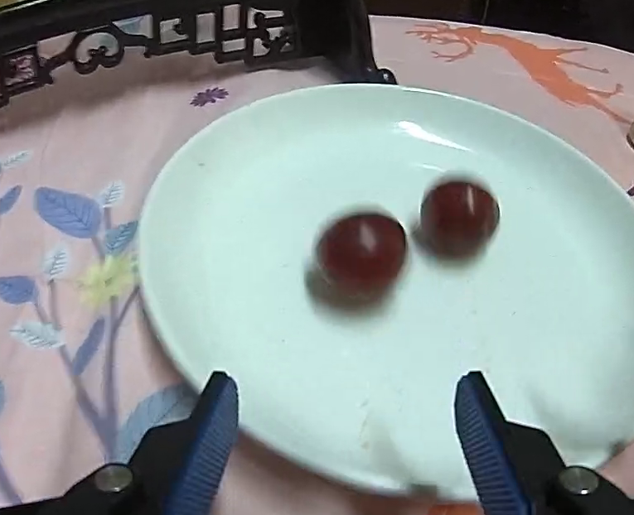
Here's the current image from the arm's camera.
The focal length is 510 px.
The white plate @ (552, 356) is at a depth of 0.21 m.
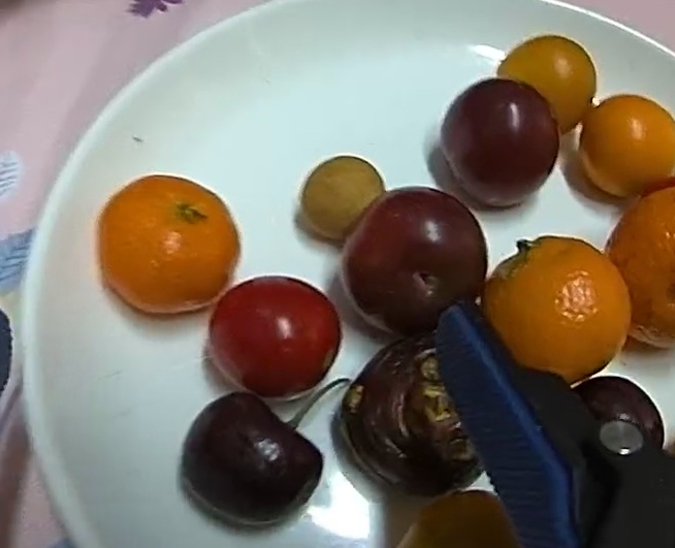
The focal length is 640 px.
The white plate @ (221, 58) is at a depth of 0.20 m.
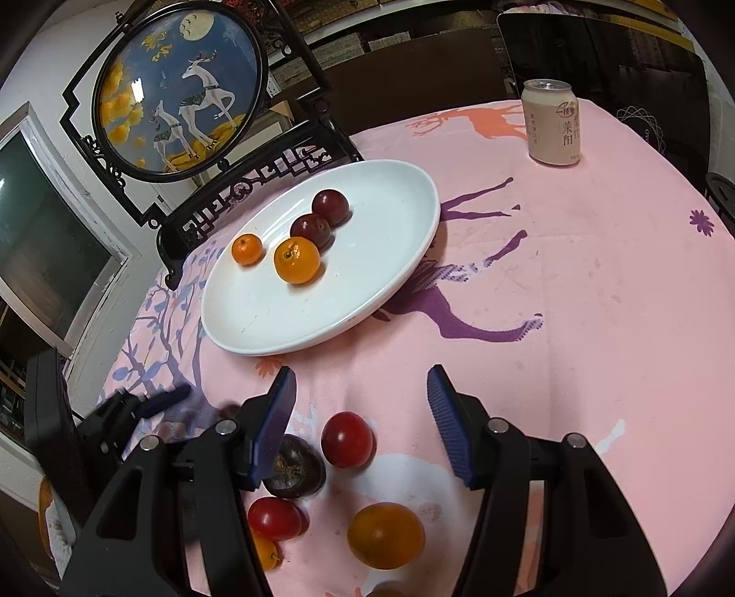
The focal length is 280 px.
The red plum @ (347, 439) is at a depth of 0.14 m.
